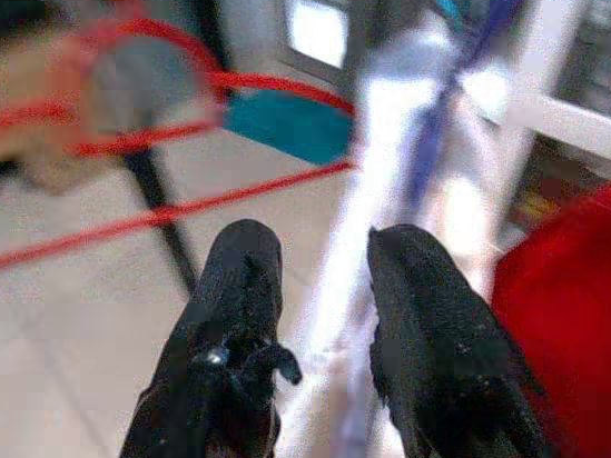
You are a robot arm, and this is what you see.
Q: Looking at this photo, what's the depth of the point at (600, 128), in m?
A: That's 0.671 m.
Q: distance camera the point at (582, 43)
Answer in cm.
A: Its depth is about 64.6 cm.
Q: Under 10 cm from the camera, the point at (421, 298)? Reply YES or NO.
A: YES
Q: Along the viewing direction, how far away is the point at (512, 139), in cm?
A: Roughly 79.2 cm from the viewpoint.
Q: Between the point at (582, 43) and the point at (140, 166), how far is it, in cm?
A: Close to 64.9 cm.
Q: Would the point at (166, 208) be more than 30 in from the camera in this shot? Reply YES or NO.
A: NO
